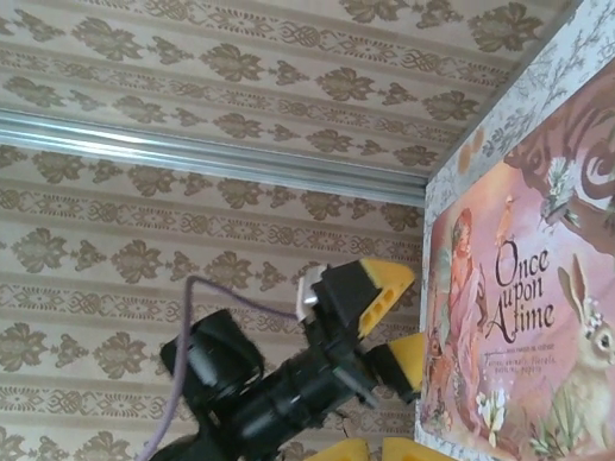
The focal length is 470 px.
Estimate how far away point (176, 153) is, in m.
0.73
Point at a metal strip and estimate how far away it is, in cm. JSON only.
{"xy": [6, 127], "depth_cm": 67.9}
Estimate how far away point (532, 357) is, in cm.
23.1
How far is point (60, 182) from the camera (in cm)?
70.1
